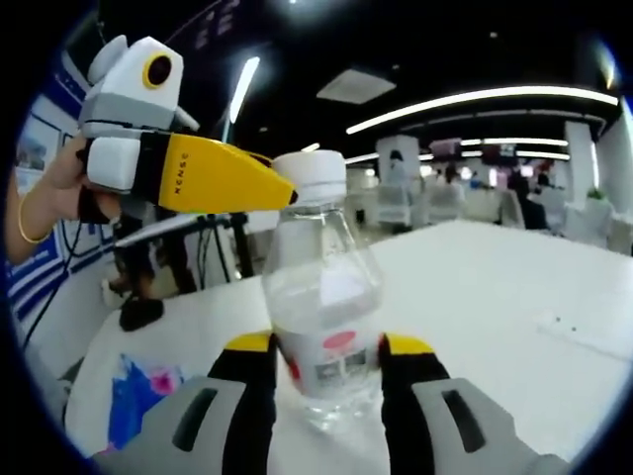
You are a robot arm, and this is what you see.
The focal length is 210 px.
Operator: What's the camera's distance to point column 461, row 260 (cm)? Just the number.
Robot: 38.2
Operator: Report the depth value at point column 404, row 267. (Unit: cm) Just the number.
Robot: 39.5
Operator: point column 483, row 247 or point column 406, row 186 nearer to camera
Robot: point column 483, row 247
